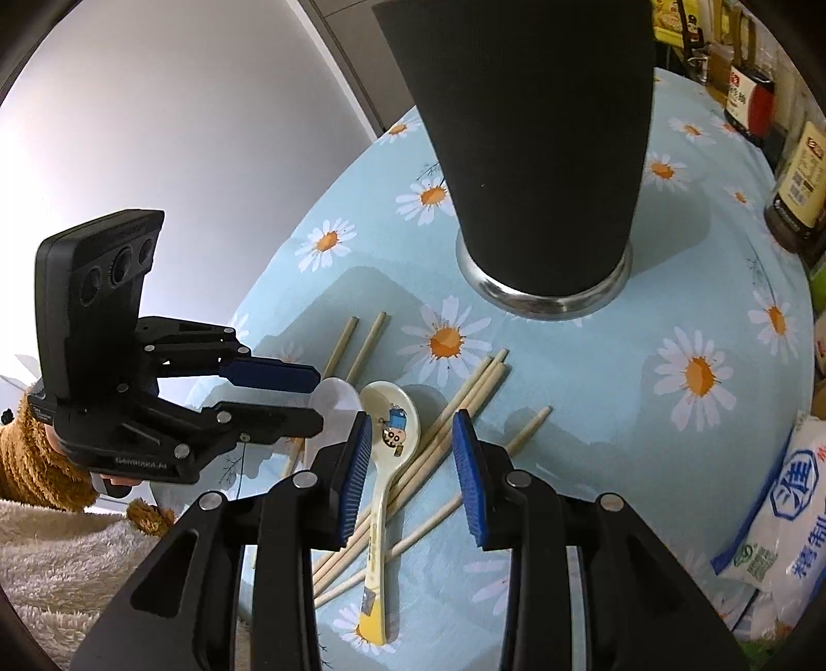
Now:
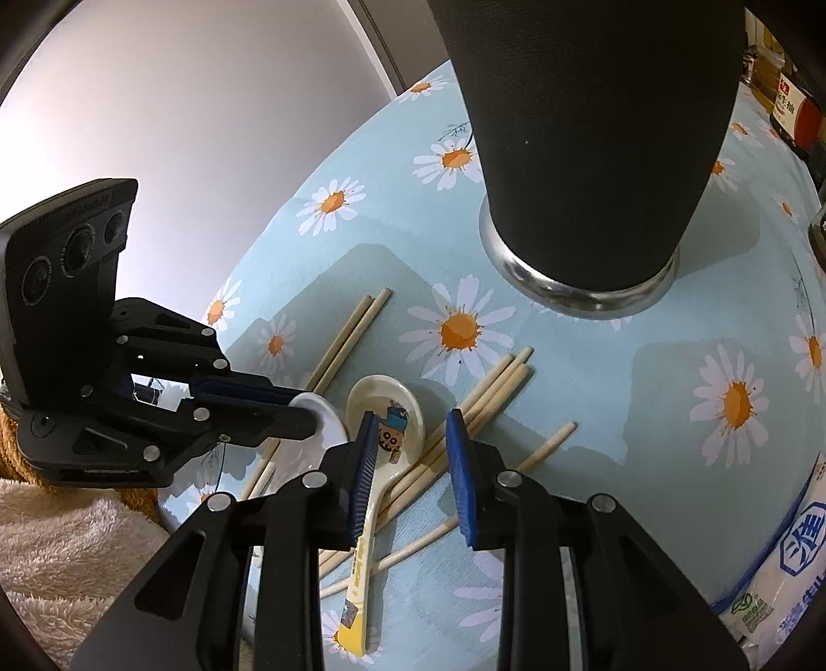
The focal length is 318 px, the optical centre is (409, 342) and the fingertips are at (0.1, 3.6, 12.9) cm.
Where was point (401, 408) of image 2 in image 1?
[400, 409]
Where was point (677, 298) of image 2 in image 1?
[633, 293]
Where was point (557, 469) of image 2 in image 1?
[537, 450]
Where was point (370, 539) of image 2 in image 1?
[381, 528]
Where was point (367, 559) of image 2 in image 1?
[380, 546]
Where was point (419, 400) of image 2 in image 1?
[415, 401]
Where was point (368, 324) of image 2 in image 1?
[368, 343]
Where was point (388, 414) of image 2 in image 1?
[390, 416]
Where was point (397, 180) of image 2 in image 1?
[383, 218]
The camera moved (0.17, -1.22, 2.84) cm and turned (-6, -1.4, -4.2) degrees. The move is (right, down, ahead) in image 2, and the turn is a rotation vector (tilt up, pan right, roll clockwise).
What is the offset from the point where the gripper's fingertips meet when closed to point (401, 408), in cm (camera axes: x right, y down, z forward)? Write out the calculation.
In image 1: (400, 409)
Lens distortion: small
Without the rotation = (400, 409) rotated by (6, 1.4, 4.2) degrees = (404, 374)
Disparity in y = 374 - 408 = -34 px
Pixels from centre = 374 - 342 = 32 px
Depth = (focal length * move down - pixels from centre * move ahead) / disparity = (318 * (-1.22) - 32 * 2.84) / (-34) = (-387.96 - 90.88) / (-34) = -478.84 / (-34) = 14.1 cm
Right of the camera = (x - centre x) * depth / focal length = (401 - 409) * 14.1 / 318 = -0.4 cm
Down from the camera = (y - centre y) * depth / focal length = (408 - 342) * 14.1 / 318 = 2.9 cm
From the fingertips = (right, down, depth) - fingertips = (-0.4, 2.9, 14.1) - (0.1, 3.6, 12.9) = (-0.5, -0.7, 1.2) cm
Between the fingers? maybe
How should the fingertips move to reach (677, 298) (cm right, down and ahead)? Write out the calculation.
In image 1: (633, 293)
Lens distortion: too large to triangulate
Depth: about 11.8 cm
Right of the camera: about 13.7 cm
Down from the camera: about -2.3 cm
From the fingertips = (right, down, depth) - fingertips = (13.7, -2.3, 11.8) - (0.1, 3.6, 12.9) = (13.6, -5.9, -1.1) cm
Between the fingers? no
